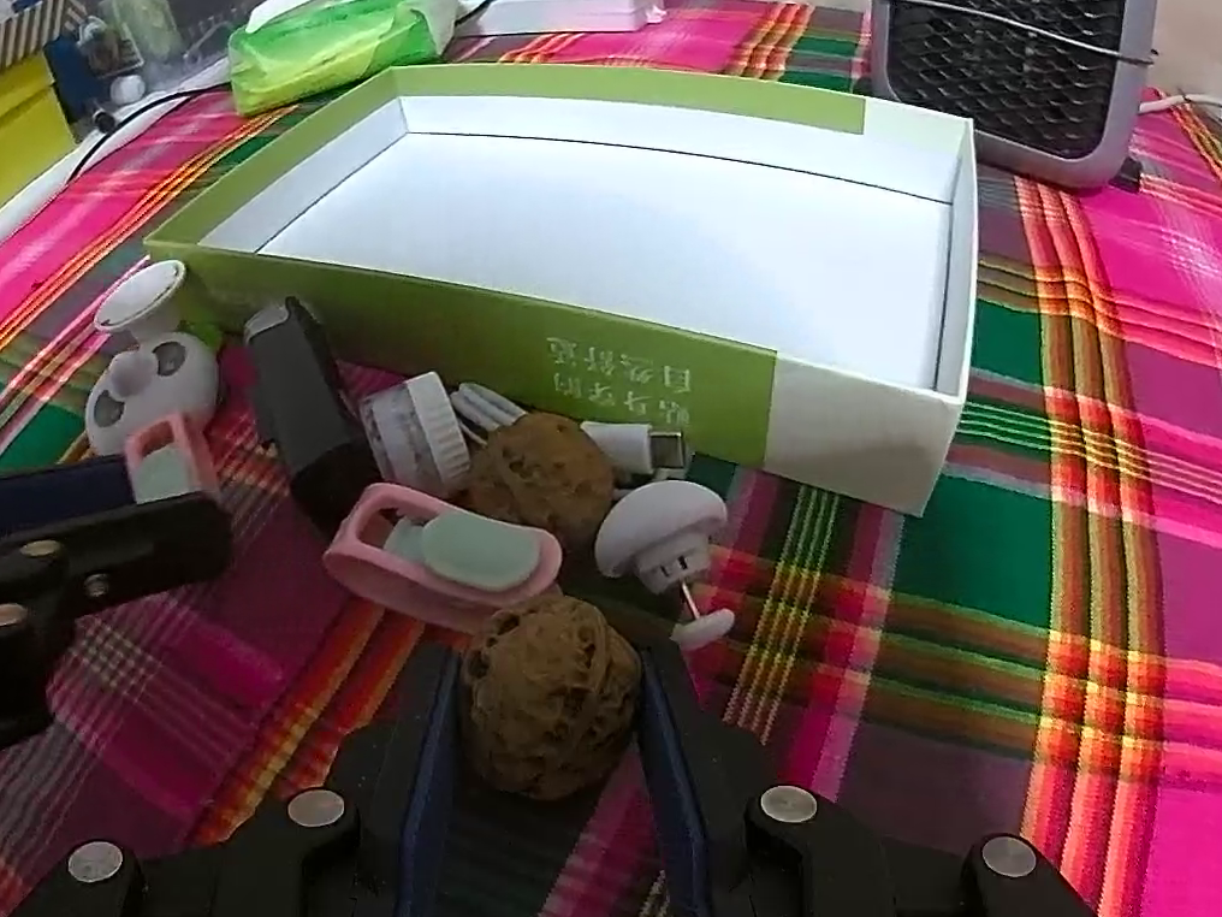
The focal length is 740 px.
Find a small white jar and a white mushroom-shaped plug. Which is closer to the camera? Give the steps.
Small white jar: pixel (415, 426), depth: about 15.1 cm
White mushroom-shaped plug: pixel (662, 528), depth: about 13.0 cm
Comparison: 13.0 < 15.1
Closer to the camera: white mushroom-shaped plug
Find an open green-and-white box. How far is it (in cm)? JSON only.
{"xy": [620, 384], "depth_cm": 16.1}
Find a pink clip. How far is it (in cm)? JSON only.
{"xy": [168, 456], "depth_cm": 16.1}
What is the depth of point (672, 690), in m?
0.101
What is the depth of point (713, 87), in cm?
23.3
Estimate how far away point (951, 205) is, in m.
0.219
